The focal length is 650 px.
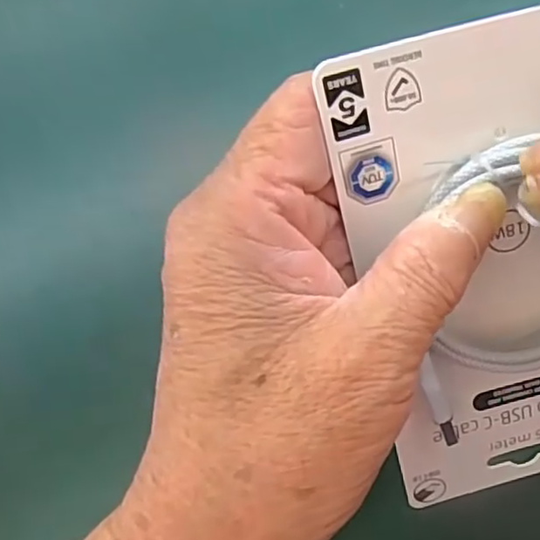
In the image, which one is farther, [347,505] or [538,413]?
[538,413]

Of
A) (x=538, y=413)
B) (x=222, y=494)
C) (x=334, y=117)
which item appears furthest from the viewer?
(x=538, y=413)

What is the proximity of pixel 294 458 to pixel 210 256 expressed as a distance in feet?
0.167

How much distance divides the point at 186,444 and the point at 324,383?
0.119ft

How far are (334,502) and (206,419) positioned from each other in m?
0.036

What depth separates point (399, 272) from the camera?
161 millimetres

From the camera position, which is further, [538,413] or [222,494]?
[538,413]

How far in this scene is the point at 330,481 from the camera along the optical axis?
15.0 centimetres

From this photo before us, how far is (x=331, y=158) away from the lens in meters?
0.178

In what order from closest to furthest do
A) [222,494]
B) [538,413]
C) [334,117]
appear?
[222,494] → [334,117] → [538,413]

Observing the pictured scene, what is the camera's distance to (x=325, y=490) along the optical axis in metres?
0.151

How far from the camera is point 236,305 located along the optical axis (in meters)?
0.156

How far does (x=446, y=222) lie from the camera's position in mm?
167

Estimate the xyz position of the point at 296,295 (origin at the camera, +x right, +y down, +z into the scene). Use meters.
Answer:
(0.008, 0.007, 0.162)

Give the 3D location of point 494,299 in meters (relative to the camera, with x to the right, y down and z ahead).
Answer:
(0.074, 0.010, 0.203)

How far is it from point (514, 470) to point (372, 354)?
5.51 inches

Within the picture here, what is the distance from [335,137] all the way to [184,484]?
9.5 cm

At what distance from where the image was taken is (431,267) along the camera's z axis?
16.0 cm

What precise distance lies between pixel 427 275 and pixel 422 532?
14.7cm

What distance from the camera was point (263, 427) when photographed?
0.151 m

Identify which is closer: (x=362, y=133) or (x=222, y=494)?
(x=222, y=494)

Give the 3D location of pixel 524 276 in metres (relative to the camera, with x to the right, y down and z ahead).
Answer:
(0.084, 0.002, 0.202)

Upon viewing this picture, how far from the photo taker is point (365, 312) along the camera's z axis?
6.18 inches
